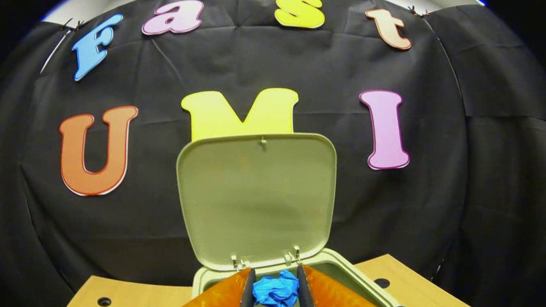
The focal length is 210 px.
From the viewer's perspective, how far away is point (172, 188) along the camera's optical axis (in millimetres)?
484

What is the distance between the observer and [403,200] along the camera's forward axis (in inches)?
22.62

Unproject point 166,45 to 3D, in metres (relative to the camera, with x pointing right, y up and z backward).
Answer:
(-0.324, 0.397, -0.485)

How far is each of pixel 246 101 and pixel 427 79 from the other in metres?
0.685

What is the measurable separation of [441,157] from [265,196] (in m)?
0.730

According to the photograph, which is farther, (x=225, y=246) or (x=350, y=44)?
(x=350, y=44)

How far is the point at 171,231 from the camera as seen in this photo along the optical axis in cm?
46.8

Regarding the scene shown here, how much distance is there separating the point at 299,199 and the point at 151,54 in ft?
2.077

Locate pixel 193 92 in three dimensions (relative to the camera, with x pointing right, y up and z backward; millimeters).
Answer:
(-216, 200, -514)

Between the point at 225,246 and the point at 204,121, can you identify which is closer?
the point at 225,246

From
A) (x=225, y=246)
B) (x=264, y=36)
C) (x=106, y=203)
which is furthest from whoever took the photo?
(x=264, y=36)

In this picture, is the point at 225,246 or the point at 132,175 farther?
the point at 132,175

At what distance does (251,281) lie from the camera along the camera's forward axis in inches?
4.39

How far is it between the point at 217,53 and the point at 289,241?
584 mm

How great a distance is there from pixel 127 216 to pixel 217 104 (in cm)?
43.1

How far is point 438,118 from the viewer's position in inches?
22.51

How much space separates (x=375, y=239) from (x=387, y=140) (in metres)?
0.373

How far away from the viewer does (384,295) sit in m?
0.128

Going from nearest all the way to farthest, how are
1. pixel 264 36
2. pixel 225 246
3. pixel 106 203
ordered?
pixel 225 246 → pixel 106 203 → pixel 264 36

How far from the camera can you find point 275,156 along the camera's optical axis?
20.3cm

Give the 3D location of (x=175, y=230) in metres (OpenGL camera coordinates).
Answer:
(-0.269, -0.226, -0.471)

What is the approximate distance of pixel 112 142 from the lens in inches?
17.51

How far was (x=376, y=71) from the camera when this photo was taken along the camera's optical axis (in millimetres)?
590
